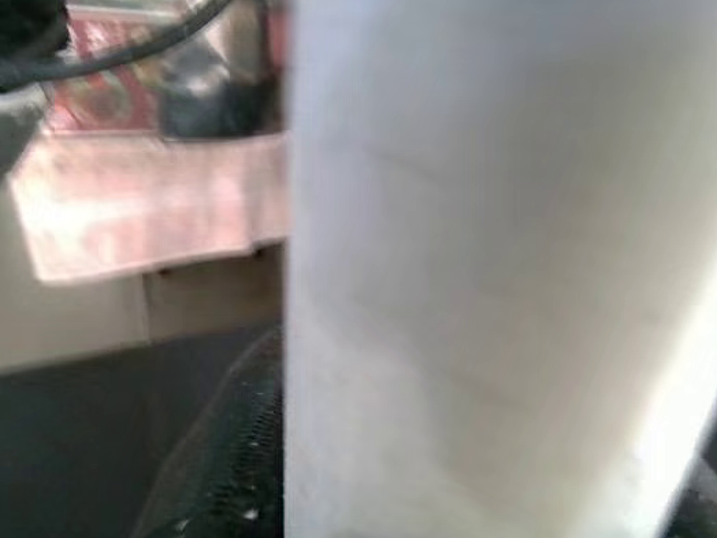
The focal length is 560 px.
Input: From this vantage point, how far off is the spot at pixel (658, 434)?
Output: approx. 5.9 cm
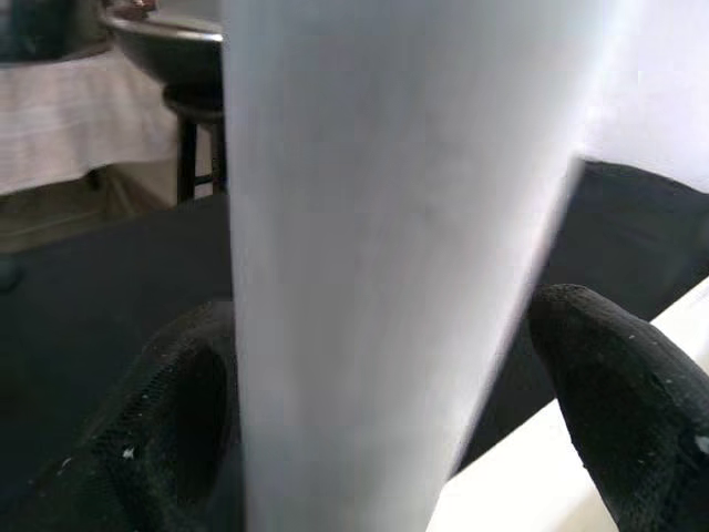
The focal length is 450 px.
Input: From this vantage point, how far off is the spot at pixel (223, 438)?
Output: approx. 7.7 cm
